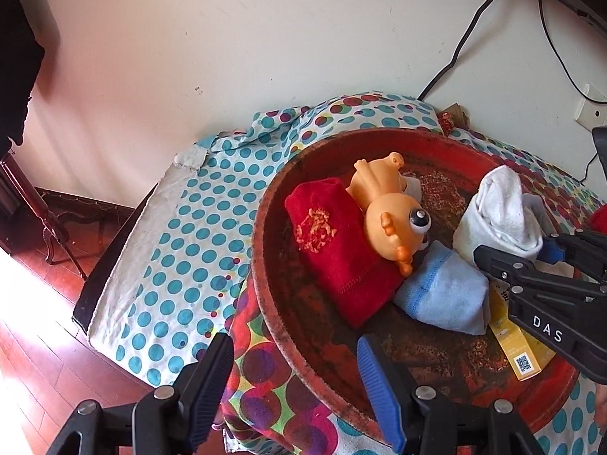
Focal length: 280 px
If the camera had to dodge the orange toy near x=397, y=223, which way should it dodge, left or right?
left
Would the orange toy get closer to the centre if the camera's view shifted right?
yes
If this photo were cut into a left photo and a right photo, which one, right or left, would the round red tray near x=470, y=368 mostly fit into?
right
